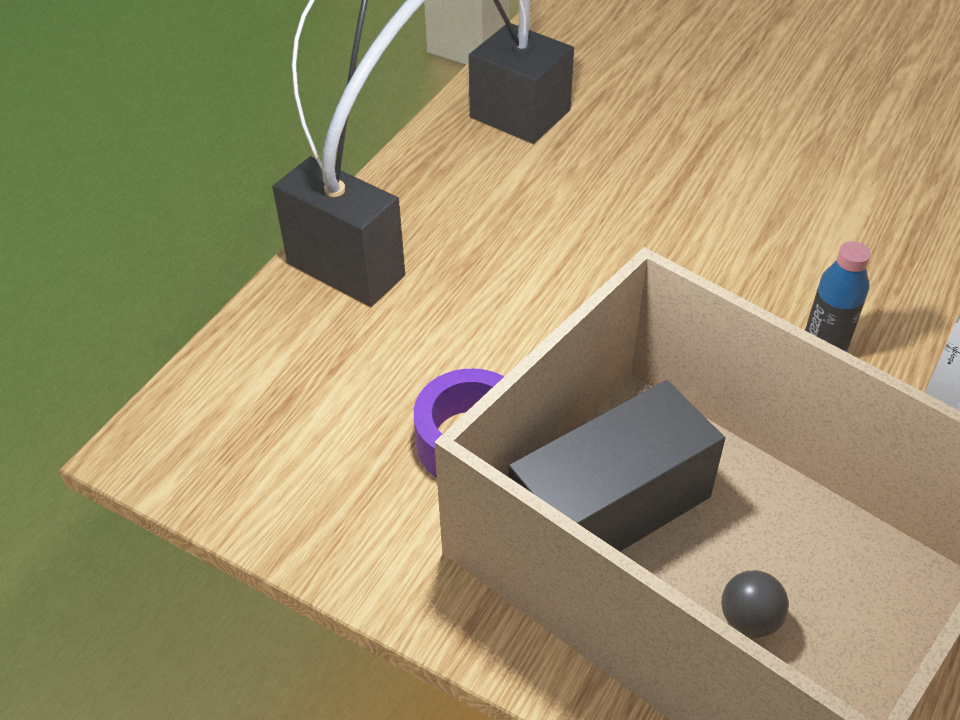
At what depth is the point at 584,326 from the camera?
1011 mm

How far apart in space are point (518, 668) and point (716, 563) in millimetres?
209

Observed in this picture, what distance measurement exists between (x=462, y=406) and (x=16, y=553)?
0.995 m

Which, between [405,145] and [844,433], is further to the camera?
[405,145]

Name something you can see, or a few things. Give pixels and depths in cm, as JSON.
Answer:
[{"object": "ball", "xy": [755, 603], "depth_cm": 93.7}]

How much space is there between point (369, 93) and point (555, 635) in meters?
1.850

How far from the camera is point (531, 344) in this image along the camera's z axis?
120.8 cm

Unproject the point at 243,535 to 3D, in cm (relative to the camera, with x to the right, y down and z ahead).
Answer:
(-22.2, 16.5, 105.2)

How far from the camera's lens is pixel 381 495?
3.543 feet

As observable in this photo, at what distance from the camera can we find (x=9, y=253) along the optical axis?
7.349 feet

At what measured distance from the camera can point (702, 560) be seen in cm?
102.5

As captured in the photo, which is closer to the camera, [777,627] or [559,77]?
[777,627]

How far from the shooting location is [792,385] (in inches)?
40.24

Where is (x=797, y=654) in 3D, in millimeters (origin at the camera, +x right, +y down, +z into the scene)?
(273, 253, 962)

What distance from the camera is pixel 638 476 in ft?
3.189

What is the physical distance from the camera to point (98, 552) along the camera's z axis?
1.776 m

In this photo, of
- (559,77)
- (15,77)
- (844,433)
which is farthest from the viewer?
(15,77)

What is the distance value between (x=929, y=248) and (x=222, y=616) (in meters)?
1.124
